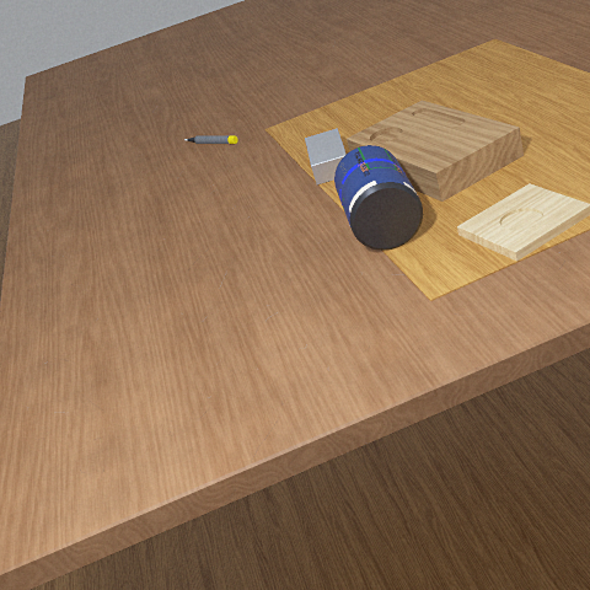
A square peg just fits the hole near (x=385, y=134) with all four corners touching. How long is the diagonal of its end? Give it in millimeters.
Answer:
40
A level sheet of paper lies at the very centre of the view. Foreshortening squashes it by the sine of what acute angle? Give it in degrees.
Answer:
31
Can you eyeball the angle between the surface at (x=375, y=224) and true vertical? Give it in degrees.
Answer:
0
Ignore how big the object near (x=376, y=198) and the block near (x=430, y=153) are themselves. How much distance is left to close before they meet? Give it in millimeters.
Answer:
14
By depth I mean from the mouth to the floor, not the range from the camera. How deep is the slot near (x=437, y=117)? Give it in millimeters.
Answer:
5
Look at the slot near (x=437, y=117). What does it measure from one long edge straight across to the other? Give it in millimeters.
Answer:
22
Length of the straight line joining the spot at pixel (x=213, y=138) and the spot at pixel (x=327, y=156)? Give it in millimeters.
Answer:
281
